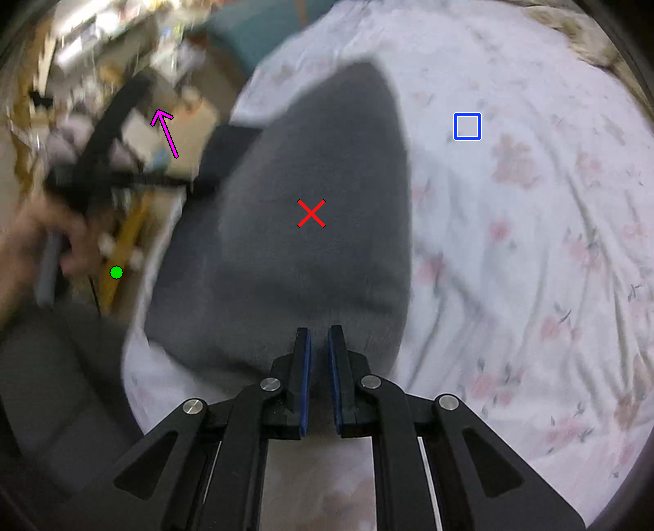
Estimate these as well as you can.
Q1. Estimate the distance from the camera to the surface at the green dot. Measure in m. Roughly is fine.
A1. 1.20

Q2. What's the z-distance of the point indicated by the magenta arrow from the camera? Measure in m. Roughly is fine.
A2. 1.87

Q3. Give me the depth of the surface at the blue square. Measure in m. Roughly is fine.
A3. 0.21

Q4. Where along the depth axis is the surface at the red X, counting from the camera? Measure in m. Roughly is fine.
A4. 0.14

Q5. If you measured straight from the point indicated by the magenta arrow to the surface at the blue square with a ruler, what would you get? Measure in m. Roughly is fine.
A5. 2.95

